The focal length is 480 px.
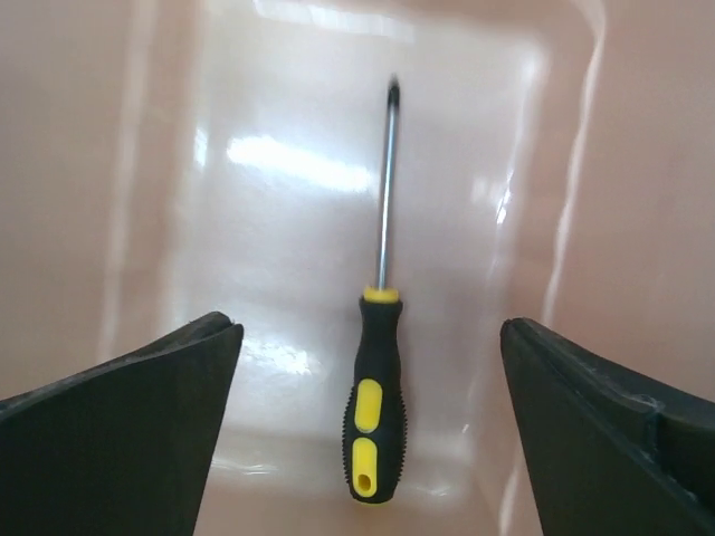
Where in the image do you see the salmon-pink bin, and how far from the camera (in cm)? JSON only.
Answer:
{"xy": [30, 168], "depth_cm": 22.9}

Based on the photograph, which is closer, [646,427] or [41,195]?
[646,427]

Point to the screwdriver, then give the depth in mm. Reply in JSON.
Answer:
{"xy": [374, 408], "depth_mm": 220}

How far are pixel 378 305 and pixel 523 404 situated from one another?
0.106m

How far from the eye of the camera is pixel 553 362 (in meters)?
0.107

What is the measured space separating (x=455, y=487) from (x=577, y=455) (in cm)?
17.5

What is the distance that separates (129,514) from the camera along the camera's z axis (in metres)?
0.087

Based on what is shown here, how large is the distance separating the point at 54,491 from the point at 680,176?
276mm

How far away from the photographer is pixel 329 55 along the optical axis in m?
0.227

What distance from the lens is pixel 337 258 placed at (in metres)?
0.237

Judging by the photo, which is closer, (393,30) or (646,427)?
(646,427)

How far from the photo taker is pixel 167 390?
0.102 meters

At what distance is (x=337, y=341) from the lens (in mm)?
242

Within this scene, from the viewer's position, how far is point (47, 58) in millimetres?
224

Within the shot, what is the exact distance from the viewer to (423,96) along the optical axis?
0.230 meters

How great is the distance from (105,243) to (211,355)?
13.8cm

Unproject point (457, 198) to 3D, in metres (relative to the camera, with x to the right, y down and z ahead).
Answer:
(0.049, -0.034, 0.235)

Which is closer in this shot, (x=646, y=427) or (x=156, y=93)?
(x=646, y=427)

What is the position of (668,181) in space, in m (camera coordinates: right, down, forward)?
(0.158, -0.044, 0.236)
